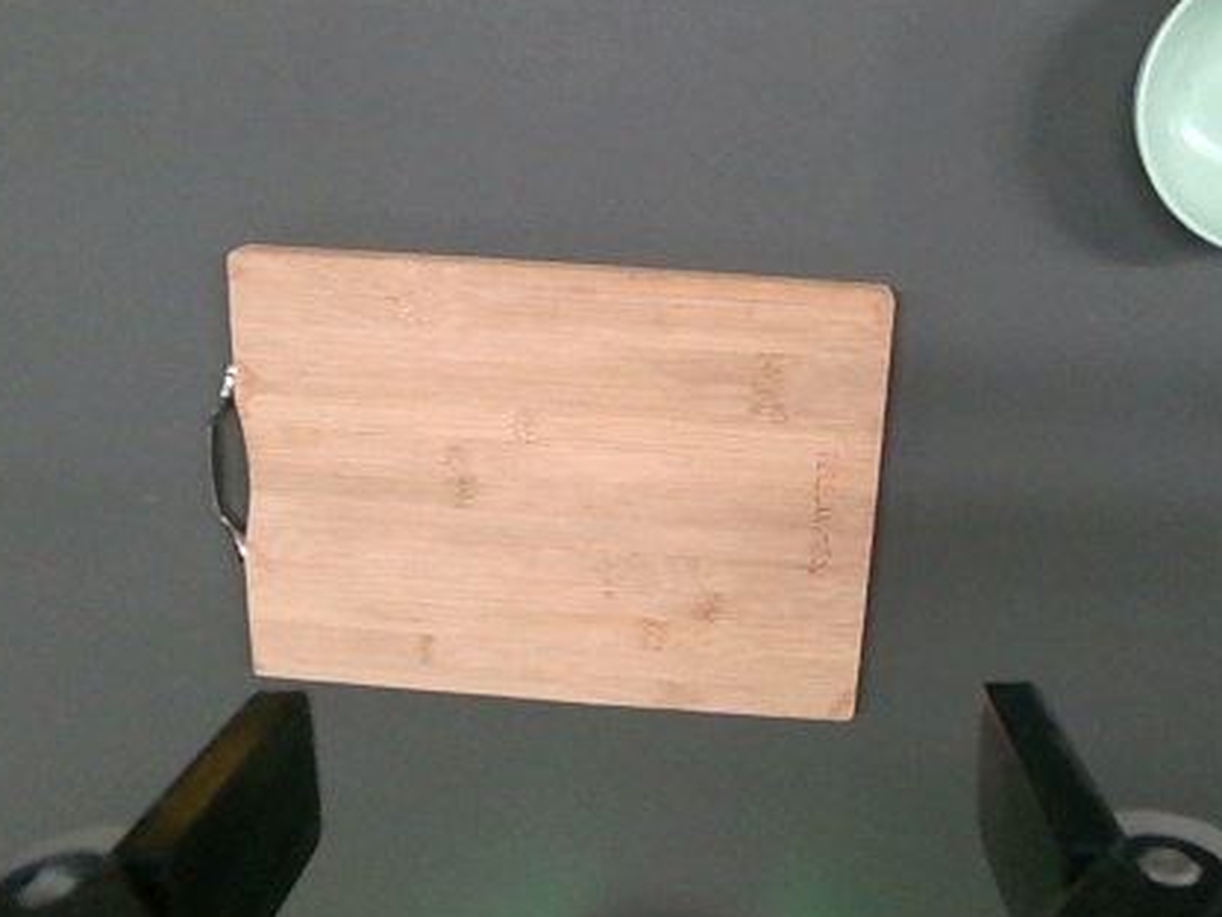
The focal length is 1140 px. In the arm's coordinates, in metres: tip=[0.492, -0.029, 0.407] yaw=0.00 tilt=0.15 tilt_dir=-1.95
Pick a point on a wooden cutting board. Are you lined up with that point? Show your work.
Wooden cutting board: pixel (547, 480)
Going straight down, the gripper lands at: (746, 272)
Gap right in the image ~ -0.103 m
Gap up in the image ~ -0.106 m
Image right, in the arm's axes = (cos(yaw), sin(yaw)) = (cos(0.00), sin(0.00)) = (1.000, 0.000)
Image up, in the arm's axes = (-sin(yaw), cos(yaw)) = (0.000, 1.000)
Move = gap right * image right + gap up * image up = -0.103 * (1.000, 0.000) + (-0.106) * (0.000, 1.000) = (-0.103, -0.106) m
New position = tip + move = (0.492, -0.029) + (-0.103, -0.106) = (0.389, -0.135) m
Distance to move = sqrt((-0.103)**2 + (-0.106)**2) = 0.148 m
Lined up (within 0.02 m)? 0.148 >= 0.02, so no
